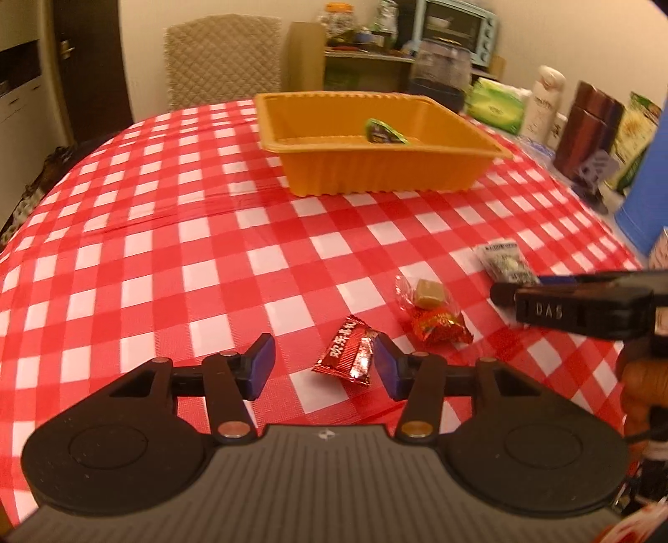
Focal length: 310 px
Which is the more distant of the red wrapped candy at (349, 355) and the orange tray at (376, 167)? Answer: It would be the orange tray.
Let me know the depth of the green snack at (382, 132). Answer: Approximately 37.1 centimetres.
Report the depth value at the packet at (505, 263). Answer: It's 23.2 centimetres away.
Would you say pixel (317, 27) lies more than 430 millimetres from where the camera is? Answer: Yep
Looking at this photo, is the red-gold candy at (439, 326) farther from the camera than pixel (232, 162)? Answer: Nope
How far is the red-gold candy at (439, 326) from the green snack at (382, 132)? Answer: ~27.9 centimetres
